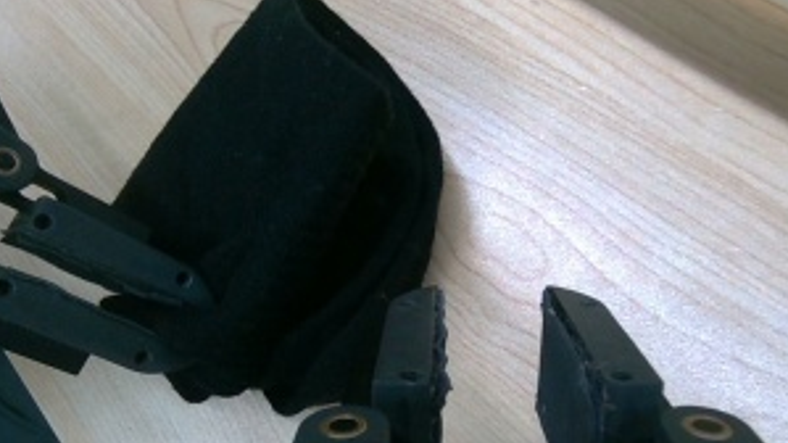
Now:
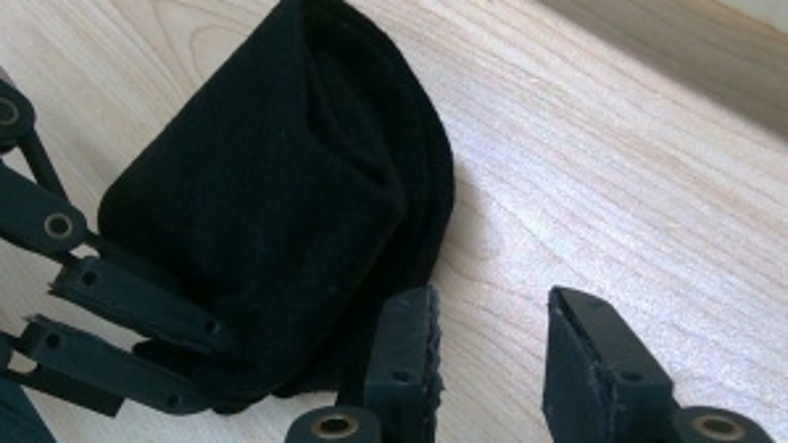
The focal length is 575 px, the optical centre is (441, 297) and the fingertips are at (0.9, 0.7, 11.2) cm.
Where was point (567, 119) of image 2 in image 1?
[620, 133]
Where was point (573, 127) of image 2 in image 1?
[626, 141]
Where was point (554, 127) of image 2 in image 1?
[606, 141]
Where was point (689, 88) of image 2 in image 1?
[754, 102]
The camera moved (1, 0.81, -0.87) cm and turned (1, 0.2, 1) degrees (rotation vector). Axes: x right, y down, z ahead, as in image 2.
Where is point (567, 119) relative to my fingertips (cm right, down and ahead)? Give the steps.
In image 1: (620, 133)
Lens distortion: small
Corrected for the turn = (620, 133) rotated by (-1, -0.2, -1) degrees = (614, 141)
Disparity in x = 614 - 567 = 47 px
Pixels from centre = 614 - 441 = 173 px
Depth = (focal length * move right - pixels from centre * move ahead) / disparity = (575 * 1 - 173 * (-0.87)) / 47 = (575 - (-150.51)) / 47 = 725.51 / 47 = 15.4 cm
Right of the camera = (x - centre x) * depth / focal length = (567 - 441) * 15.4 / 575 = 3.4 cm
Down from the camera = (y - centre y) * depth / focal length = (119 - 297) * 15.4 / 575 = -4.8 cm
From the fingertips = (right, down, depth) - fingertips = (3.4, -4.8, 15.4) - (0.9, 0.7, 11.2) = (2.5, -5.5, 4.2) cm
Between the fingers? no
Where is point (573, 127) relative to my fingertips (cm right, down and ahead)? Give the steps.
In image 1: (626, 141)
Lens distortion: small
Corrected for the turn = (626, 141) rotated by (-1, -0.2, -1) degrees = (620, 149)
Disparity in x = 620 - 573 = 47 px
Pixels from centre = 620 - 441 = 179 px
Depth = (focal length * move right - pixels from centre * move ahead) / disparity = (575 * 1 - 179 * (-0.87)) / 47 = (575 - (-155.73)) / 47 = 730.73 / 47 = 15.5 cm
Right of the camera = (x - centre x) * depth / focal length = (573 - 441) * 15.5 / 575 = 3.6 cm
Down from the camera = (y - centre y) * depth / focal length = (127 - 297) * 15.5 / 575 = -4.6 cm
From the fingertips = (right, down, depth) - fingertips = (3.6, -4.6, 15.5) - (0.9, 0.7, 11.2) = (2.7, -5.3, 4.3) cm
Between the fingers? no
